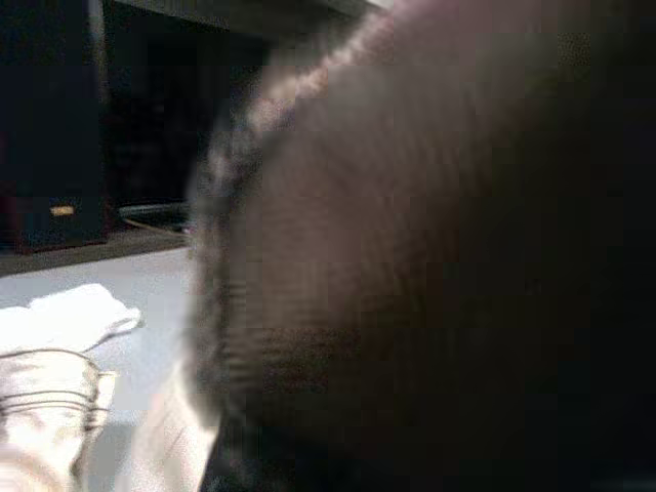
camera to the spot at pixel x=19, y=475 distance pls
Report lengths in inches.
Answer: around 9.4 inches
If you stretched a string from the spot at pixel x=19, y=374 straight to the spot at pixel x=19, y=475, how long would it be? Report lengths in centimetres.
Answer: around 5.8 centimetres
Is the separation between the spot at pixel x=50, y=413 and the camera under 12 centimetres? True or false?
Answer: false
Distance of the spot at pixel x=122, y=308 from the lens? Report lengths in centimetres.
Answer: around 59.7 centimetres
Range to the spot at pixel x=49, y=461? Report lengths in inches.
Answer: around 9.7 inches
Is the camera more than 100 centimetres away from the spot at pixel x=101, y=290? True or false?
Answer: false
